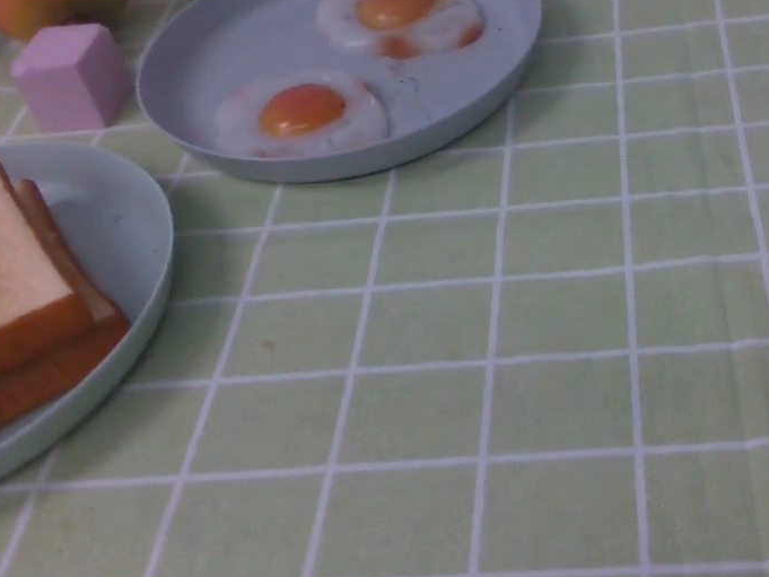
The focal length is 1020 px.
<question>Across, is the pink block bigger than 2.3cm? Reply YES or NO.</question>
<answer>YES</answer>
